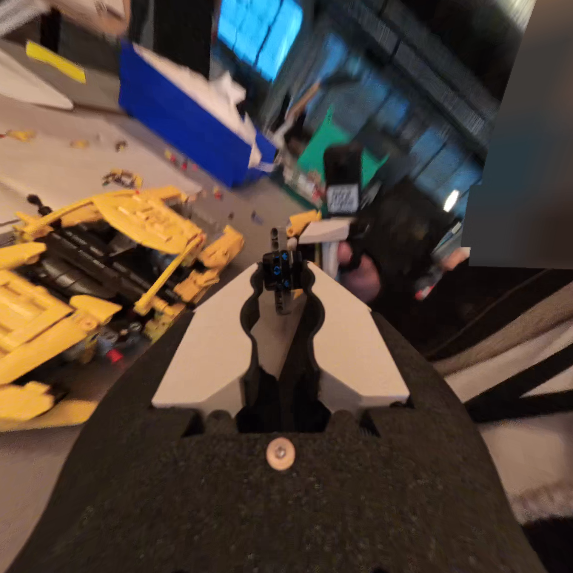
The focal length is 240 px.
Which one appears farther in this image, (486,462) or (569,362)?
(569,362)

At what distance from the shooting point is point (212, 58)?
4069mm

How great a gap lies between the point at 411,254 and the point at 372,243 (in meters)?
0.202

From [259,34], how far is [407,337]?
21.822 feet

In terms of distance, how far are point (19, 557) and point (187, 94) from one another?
1.861 ft

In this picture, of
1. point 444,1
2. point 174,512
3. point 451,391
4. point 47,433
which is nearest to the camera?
point 174,512

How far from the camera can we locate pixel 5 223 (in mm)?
166

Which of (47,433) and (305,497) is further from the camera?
(47,433)

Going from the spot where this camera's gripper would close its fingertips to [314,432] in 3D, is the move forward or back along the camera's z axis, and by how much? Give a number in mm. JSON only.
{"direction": "forward", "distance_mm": 45}

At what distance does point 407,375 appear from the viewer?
0.070m

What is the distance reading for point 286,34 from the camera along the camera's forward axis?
470.7cm

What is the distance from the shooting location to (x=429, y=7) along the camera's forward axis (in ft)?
11.801

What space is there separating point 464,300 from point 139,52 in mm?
665

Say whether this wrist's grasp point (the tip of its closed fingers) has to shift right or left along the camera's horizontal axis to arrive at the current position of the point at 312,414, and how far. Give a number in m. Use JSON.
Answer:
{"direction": "right", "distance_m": 0.023}

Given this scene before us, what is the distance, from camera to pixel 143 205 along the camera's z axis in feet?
0.645

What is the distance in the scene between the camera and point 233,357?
0.075 metres

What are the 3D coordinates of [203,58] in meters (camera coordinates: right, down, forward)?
(-0.433, -1.186, 1.251)

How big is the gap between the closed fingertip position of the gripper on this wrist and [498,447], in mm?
260

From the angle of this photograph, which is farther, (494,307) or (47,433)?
(494,307)

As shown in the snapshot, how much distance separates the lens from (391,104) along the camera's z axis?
16.175 ft

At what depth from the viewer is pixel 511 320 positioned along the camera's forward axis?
26.2 centimetres

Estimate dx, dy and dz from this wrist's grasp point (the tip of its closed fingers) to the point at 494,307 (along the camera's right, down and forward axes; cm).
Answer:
(23.7, 3.9, 12.1)

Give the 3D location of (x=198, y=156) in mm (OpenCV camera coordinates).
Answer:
(-178, -264, 488)

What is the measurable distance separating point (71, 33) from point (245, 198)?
382.6cm

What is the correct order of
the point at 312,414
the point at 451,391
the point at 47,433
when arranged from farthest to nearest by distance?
the point at 312,414, the point at 47,433, the point at 451,391

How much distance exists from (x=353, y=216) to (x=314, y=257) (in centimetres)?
9.3

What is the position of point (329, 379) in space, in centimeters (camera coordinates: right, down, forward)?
(1.2, 2.7, 6.9)
